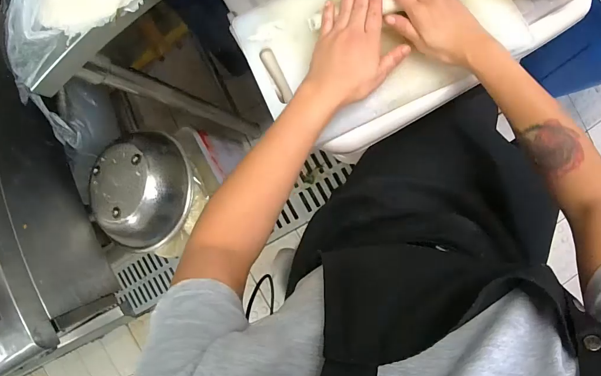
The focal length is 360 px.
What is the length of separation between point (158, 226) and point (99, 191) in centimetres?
14.0

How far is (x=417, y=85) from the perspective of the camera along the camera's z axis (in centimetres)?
42.7

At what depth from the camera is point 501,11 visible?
1.282ft

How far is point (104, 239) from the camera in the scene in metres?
1.021

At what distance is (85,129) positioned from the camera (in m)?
0.860

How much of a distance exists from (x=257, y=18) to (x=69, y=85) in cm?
79.4

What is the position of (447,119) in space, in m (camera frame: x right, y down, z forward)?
(0.231, -0.108, 0.534)

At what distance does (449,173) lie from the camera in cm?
51.3

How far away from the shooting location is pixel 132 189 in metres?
0.622

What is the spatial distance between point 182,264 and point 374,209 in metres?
0.267

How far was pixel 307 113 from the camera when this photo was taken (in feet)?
1.203

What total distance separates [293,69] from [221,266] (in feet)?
0.841

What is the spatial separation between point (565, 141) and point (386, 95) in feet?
0.715

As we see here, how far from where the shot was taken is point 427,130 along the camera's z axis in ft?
1.788

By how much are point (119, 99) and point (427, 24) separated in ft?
3.606

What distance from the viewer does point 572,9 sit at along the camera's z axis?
39.4 cm

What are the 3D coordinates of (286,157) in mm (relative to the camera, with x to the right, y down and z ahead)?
(-14, -31, 367)

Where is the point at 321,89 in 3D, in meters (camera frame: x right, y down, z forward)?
(0.021, -0.102, 0.368)
